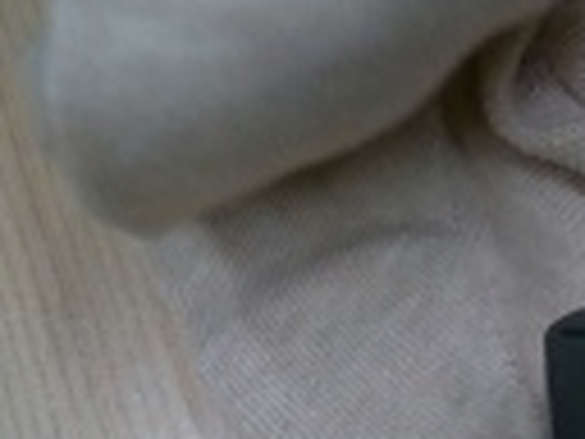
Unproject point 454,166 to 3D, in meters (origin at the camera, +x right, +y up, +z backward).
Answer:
(0.021, 0.007, -0.127)

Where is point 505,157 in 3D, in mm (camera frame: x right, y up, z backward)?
(27, 8, -124)

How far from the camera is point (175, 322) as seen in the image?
13.7 cm

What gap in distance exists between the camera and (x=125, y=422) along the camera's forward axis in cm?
13.2

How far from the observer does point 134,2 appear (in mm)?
100

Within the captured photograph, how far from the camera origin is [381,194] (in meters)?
0.127

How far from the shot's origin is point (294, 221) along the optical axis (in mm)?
128

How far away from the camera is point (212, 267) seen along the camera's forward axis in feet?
0.440

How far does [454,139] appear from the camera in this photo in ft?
0.421

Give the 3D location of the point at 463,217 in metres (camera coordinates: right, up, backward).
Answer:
(0.021, 0.000, -0.124)

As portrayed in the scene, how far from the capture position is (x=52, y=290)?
0.481ft

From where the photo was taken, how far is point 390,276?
12.2 centimetres
